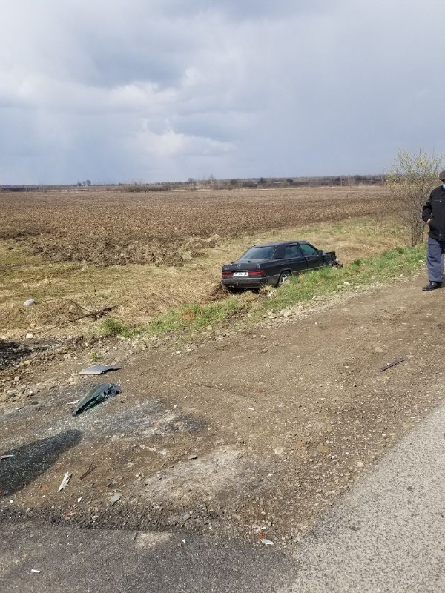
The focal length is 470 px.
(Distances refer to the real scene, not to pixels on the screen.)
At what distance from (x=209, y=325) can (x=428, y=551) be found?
5.92 metres

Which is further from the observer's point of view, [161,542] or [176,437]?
[176,437]

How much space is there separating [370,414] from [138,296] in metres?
9.41

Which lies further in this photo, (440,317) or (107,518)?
(440,317)

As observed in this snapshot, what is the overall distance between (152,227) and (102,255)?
11526mm

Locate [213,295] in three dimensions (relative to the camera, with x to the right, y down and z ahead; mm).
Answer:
(-242, -32, 13305)

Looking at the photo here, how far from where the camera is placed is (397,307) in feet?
25.3

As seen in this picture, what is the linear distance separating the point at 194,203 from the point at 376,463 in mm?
63492

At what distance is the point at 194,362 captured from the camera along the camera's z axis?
21.6 feet

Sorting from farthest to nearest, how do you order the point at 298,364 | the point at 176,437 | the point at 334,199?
1. the point at 334,199
2. the point at 298,364
3. the point at 176,437

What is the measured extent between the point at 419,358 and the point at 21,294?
36.6 feet

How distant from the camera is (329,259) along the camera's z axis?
563 inches

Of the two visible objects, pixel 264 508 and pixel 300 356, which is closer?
pixel 264 508

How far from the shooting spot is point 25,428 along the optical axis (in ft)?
16.9

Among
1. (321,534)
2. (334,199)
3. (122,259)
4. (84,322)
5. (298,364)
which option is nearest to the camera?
(321,534)

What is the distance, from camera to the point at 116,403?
5.49m

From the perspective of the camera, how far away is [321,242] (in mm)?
23156

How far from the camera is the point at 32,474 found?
420 cm

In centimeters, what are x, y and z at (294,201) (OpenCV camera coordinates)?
(998, -1315, 6475)

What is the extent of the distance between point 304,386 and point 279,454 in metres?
1.36

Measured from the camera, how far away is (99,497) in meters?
3.73

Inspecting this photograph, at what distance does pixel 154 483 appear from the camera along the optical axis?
12.5ft

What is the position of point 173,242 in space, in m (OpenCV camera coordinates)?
(-2.54, -2.77, 24.17)
